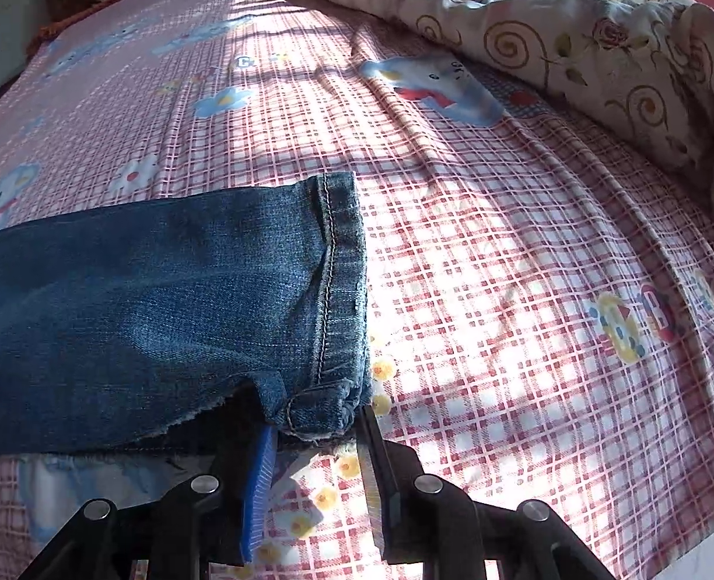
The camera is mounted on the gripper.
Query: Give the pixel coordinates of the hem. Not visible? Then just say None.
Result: column 336, row 294
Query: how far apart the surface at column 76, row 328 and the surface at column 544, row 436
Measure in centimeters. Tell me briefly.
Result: Straight line: 22.7 cm.
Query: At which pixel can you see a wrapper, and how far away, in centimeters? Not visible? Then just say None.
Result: None
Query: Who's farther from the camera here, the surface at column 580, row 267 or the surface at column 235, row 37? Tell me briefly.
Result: The surface at column 235, row 37 lies farther out.
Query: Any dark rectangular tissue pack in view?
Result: No
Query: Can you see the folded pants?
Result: Yes
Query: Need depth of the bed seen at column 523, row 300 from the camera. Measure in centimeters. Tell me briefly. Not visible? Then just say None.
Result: Looks like 16.5 cm.
